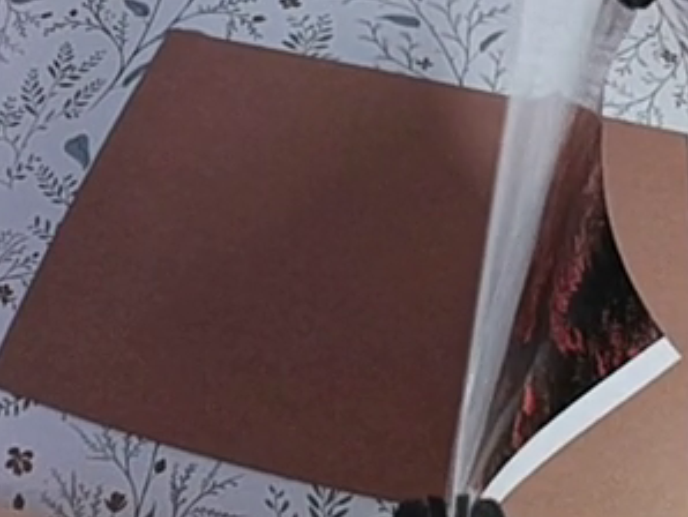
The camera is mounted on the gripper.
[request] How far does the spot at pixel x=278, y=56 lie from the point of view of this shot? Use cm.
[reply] 57.1
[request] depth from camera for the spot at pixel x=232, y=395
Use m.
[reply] 0.432
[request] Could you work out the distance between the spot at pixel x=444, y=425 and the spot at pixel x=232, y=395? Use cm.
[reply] 11.7
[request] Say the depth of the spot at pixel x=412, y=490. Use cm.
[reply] 40.6
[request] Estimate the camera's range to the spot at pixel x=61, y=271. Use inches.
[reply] 18.5
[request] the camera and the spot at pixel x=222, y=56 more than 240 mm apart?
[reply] yes
